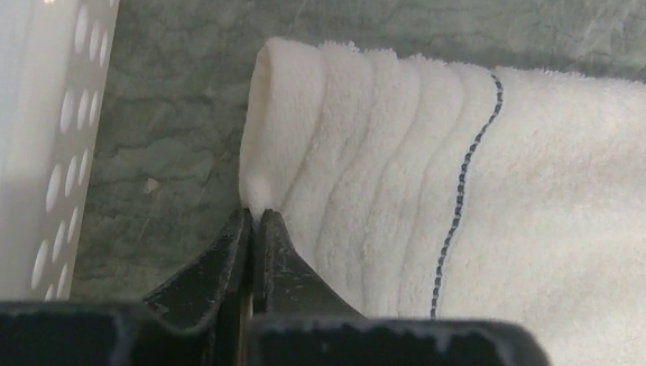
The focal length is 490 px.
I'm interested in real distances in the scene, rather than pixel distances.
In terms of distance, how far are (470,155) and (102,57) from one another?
4.61 inches

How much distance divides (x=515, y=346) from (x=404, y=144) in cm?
12.4

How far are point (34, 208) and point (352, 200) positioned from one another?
0.091 meters

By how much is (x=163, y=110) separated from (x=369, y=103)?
63 mm

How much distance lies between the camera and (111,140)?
0.454 feet

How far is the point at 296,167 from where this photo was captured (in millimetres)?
149

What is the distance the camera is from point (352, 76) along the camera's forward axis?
5.79 inches

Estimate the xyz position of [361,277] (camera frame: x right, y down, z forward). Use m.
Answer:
(0.012, 0.031, 0.161)

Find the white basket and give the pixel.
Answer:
[63, 93]

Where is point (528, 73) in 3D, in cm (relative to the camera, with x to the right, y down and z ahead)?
(6.9, -3.7, 16.8)

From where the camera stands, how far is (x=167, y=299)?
0.079 m

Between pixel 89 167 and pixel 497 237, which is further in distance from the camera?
pixel 497 237

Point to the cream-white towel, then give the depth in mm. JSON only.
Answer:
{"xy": [534, 206], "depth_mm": 171}

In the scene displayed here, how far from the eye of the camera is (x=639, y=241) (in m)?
0.185

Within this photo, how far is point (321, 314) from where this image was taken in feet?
0.248

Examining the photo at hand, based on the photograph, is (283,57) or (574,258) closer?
(283,57)

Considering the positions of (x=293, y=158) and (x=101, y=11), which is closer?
(x=101, y=11)

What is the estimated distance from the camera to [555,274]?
17.9 cm

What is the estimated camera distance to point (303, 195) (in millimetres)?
152
